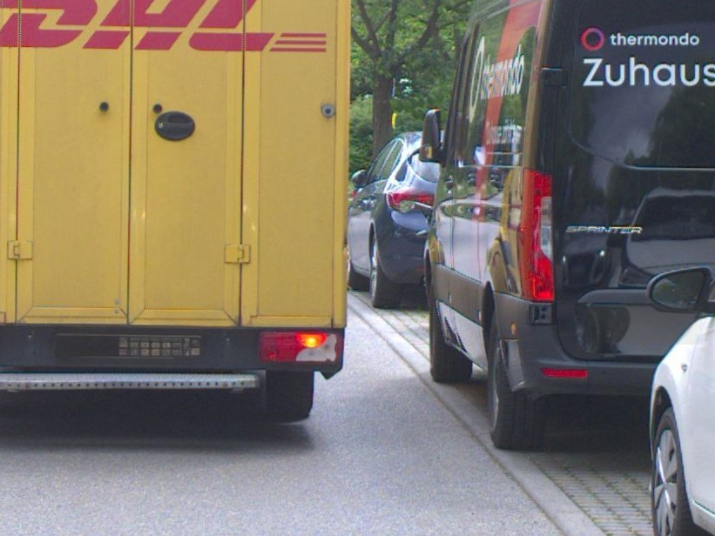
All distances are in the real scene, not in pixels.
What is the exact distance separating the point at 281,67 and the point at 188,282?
3.55 feet

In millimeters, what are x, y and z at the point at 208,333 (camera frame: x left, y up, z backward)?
(688, -302, -13827)

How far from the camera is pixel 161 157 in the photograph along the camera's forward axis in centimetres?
1377

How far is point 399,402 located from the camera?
17159mm

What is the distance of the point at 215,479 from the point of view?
523 inches

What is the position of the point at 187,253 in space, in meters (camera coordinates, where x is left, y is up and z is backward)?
(0.79, 0.06, -13.83)

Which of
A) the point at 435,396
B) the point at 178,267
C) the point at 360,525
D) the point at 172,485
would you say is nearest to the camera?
the point at 360,525

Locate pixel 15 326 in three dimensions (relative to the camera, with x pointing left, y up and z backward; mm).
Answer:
(1583, -272, -13760)

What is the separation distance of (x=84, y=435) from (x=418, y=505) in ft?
9.73

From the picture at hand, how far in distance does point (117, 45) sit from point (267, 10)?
28.4 inches

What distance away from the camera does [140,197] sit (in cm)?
1375

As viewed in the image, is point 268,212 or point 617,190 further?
point 268,212

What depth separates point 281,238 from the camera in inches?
544

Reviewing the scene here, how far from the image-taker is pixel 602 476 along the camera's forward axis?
13394mm

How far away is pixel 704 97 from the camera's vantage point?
1286 centimetres

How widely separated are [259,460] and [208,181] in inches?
53.5

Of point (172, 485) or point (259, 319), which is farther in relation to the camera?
point (259, 319)

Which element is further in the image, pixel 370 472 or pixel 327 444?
pixel 327 444

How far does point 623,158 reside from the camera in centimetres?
1286

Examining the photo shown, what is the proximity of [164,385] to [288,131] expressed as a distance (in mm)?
2128

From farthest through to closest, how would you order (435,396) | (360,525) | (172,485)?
(435,396) → (172,485) → (360,525)

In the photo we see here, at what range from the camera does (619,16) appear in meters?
13.0

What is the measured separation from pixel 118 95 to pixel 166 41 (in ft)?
1.09
